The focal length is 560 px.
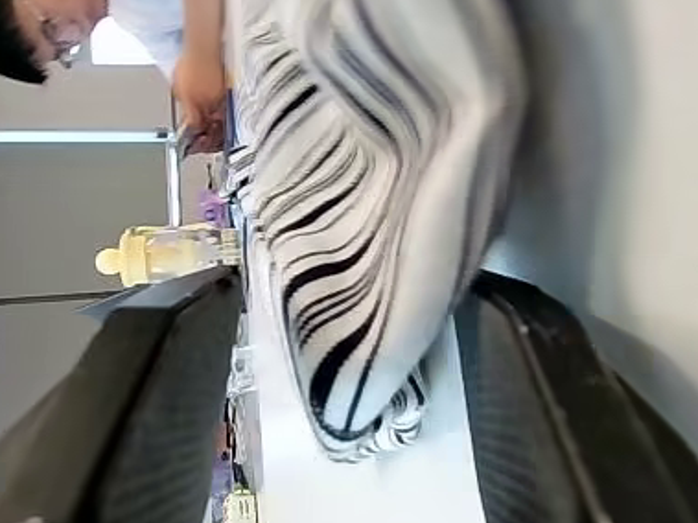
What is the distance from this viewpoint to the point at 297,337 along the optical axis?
0.099 m

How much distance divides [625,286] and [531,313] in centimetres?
1.8

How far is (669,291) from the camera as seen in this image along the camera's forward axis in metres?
0.071

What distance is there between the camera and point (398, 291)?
81 mm

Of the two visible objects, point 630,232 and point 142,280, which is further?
point 142,280

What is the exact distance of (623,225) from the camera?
7.7cm

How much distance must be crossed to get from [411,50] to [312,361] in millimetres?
52

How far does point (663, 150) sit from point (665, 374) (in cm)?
2.9

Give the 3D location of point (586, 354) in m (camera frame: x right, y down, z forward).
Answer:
(0.028, 0.011, 0.065)

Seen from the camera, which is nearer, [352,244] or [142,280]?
[352,244]

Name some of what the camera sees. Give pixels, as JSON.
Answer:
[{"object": "shirt", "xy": [360, 153]}]

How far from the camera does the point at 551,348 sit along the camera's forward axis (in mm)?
64

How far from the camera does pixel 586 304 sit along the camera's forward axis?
0.085 metres

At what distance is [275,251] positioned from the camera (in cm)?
10.4

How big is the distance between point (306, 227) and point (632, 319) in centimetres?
5.5

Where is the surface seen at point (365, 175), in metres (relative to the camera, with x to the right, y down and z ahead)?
(0.003, -0.014, 0.091)

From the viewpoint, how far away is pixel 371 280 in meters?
0.086
